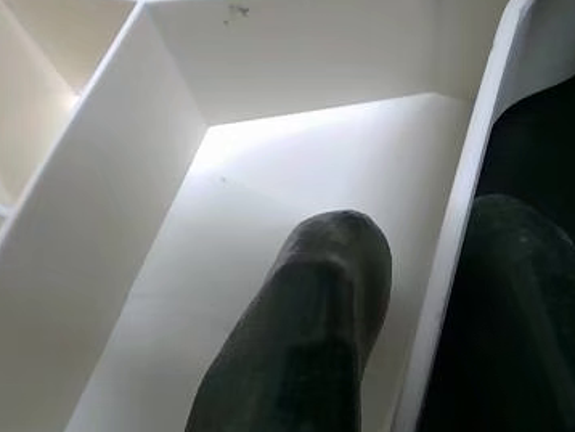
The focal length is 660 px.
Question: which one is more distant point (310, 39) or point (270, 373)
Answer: point (310, 39)

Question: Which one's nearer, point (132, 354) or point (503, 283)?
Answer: point (503, 283)

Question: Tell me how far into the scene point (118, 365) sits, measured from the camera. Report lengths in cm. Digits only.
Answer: 13.3

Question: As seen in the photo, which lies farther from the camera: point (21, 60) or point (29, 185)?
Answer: point (21, 60)

